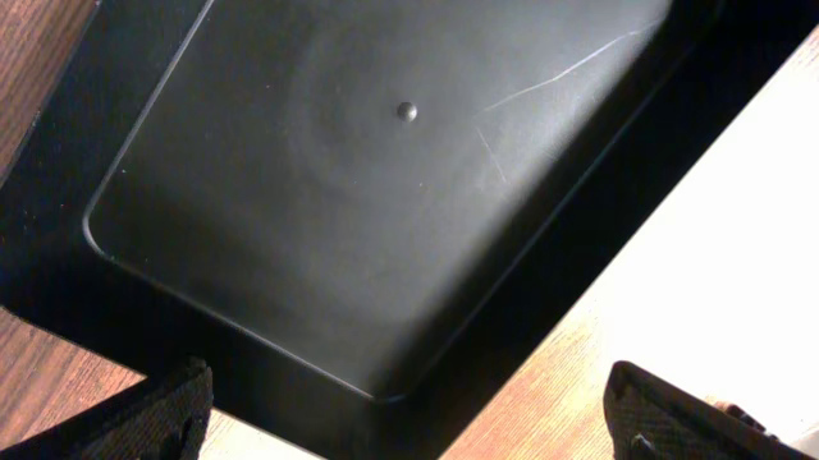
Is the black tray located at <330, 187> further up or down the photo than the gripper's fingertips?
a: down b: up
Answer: b: up
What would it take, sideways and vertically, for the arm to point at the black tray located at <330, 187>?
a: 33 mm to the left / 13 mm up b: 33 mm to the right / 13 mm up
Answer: a: 33 mm to the left / 13 mm up
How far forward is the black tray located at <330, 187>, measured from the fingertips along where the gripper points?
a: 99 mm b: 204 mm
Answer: a: 99 mm
